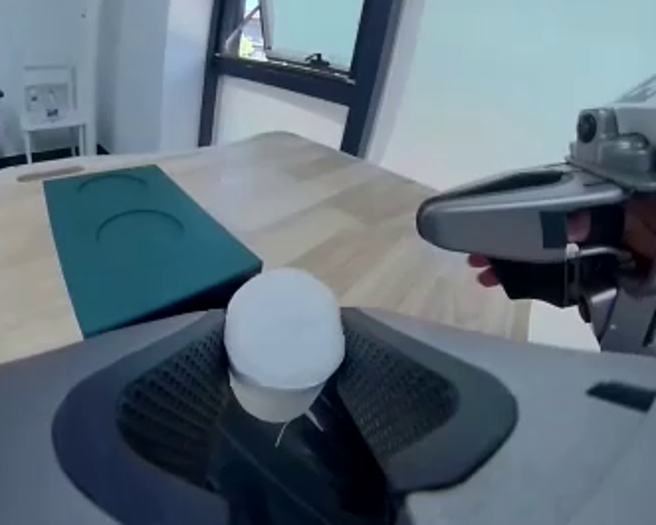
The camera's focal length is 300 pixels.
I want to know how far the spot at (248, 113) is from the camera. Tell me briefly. That's 1.345 meters.
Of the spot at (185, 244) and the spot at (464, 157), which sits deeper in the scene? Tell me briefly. The spot at (464, 157) is the more distant one.
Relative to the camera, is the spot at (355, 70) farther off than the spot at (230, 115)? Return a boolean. False
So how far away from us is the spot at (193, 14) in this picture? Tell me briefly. Maybe 1.022 meters.
